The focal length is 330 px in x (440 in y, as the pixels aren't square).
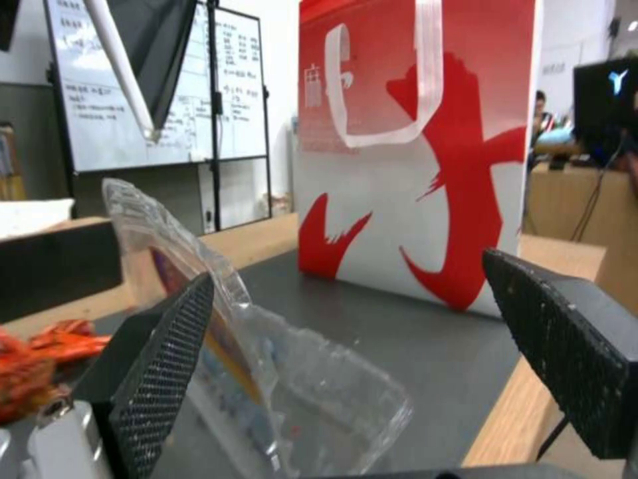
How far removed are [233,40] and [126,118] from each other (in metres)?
0.978

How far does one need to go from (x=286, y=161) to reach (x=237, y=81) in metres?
0.825

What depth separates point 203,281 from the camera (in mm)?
114

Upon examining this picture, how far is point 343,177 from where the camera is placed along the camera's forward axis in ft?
1.389

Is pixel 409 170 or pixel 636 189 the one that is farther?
pixel 636 189

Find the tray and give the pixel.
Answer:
[326,399]

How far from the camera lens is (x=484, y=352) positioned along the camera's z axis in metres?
0.315

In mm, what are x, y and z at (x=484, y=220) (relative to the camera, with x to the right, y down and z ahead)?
(181, -17, 350)

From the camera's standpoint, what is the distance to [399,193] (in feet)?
1.253

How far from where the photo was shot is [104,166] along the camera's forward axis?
202.7cm

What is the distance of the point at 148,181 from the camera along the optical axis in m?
2.387

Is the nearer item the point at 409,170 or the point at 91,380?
the point at 91,380

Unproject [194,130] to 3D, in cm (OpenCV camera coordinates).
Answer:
(-94.3, -63.2, 245.1)

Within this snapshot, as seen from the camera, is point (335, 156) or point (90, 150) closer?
point (335, 156)

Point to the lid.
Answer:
(166, 246)

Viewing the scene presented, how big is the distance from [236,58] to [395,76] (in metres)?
2.602

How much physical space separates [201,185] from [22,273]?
243.9 cm

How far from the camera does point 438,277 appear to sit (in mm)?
384

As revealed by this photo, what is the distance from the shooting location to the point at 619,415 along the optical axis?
67mm
